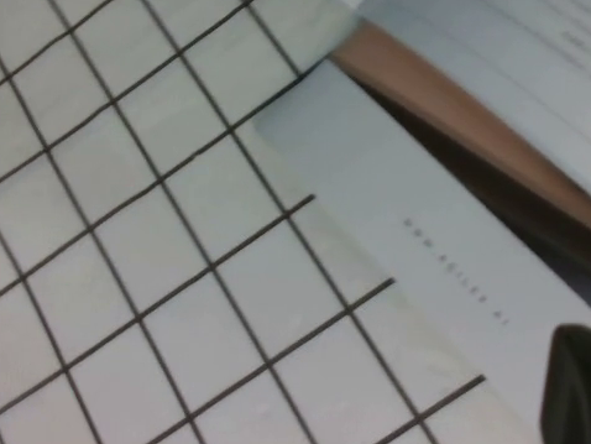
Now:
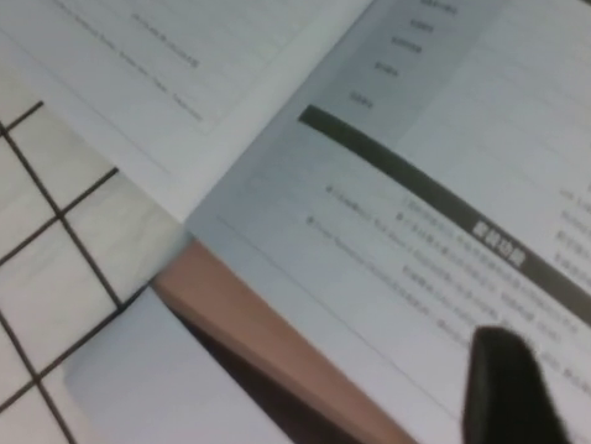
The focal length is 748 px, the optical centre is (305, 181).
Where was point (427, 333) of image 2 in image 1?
[581, 84]
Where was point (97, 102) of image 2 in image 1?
out of view
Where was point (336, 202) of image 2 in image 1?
out of view
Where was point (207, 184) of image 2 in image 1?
out of view
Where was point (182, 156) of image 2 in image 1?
out of view
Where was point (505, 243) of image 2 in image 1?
out of view
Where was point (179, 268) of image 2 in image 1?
[355, 43]
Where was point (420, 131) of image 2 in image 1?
out of view
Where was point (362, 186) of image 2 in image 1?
out of view
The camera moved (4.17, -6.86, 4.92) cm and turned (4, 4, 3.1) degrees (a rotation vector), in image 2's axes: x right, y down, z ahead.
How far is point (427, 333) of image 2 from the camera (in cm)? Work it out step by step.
Match in image 1: (581, 84)
Lens distortion: small
Corrected for the turn = (581, 84) rotated by (-4, -4, -3.1) degrees = (517, 125)
Shift in y = 125 - 333 = -208 px
Pixels from centre = 125 - 181 = -56 px
Depth = (focal length * move down - pixels from centre * move ahead) / shift = (748 * (-6.86) - (-56) * 4.92) / (-208) = (-5131.28 - (-275.52)) / (-208) = -4855.76 / (-208) = 23.3 cm
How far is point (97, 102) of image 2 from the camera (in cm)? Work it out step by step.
Match in image 1: out of view, so can't triangulate
Depth by eye ~ 29.8 cm
